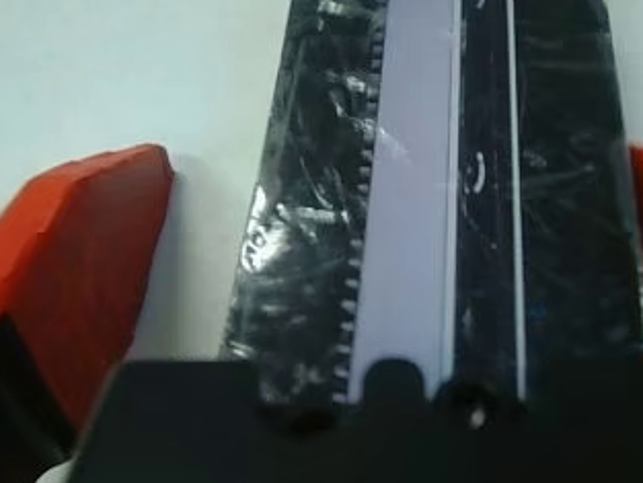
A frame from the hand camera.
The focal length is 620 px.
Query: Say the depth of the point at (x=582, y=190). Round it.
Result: 0.09 meters
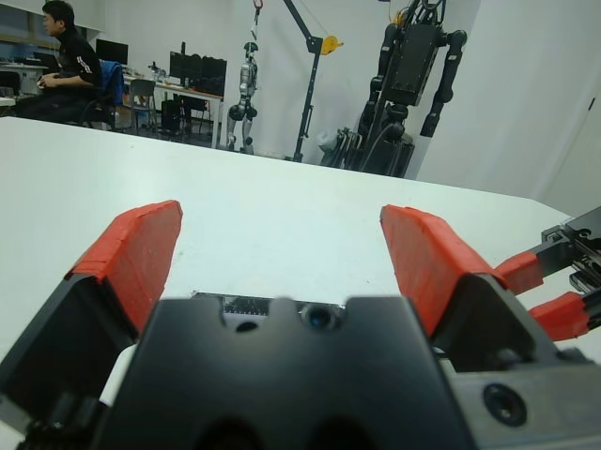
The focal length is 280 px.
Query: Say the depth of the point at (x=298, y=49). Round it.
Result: 2.88 meters
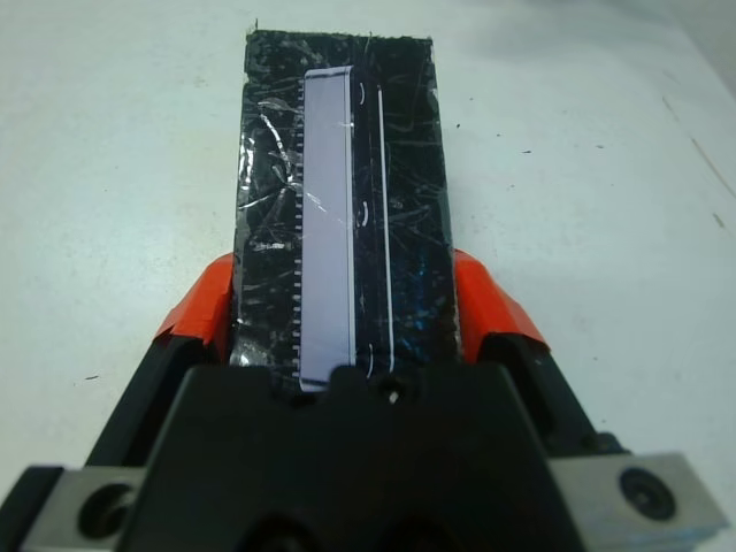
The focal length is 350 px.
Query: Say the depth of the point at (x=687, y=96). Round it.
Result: 0.19 meters
